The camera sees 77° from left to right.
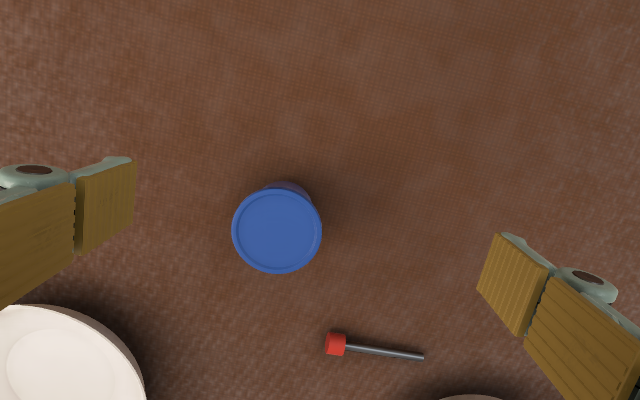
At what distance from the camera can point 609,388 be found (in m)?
0.118

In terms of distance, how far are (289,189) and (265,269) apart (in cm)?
8.5

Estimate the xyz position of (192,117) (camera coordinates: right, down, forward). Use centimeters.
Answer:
(-13.9, -9.0, 43.9)

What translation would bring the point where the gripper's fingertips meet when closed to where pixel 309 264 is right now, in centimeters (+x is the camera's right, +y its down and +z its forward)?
(-1.0, 6.5, 28.6)

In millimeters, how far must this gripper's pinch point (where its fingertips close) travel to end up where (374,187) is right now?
271

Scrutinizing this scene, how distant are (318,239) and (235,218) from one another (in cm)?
8.3

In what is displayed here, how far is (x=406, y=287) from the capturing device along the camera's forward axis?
495mm

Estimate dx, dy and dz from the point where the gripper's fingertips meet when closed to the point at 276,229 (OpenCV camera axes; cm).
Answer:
(-3.9, 1.6, 19.2)

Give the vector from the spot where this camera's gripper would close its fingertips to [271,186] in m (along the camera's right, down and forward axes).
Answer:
(-0.048, -0.027, 0.221)

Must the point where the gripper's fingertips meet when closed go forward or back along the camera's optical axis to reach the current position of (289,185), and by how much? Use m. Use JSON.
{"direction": "forward", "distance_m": 0.231}

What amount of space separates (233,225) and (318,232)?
0.082 meters

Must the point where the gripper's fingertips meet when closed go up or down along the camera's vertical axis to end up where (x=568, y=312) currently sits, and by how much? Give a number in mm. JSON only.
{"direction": "down", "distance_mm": 26}

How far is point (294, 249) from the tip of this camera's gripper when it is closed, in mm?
202

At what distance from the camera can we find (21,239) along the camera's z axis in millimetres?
123

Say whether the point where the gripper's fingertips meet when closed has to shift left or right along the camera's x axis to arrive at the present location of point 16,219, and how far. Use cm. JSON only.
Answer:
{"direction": "left", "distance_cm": 8.6}

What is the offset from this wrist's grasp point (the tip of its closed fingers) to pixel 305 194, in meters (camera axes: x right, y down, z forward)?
(-0.013, -0.019, 0.236)

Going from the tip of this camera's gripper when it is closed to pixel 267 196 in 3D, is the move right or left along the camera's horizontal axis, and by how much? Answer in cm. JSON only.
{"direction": "left", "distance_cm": 4.7}

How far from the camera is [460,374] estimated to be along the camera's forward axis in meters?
0.529

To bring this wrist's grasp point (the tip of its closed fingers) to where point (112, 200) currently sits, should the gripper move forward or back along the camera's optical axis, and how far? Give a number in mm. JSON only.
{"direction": "back", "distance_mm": 26}

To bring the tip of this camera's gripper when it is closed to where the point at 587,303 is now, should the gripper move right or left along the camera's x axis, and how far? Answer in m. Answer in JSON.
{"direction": "right", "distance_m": 0.092}
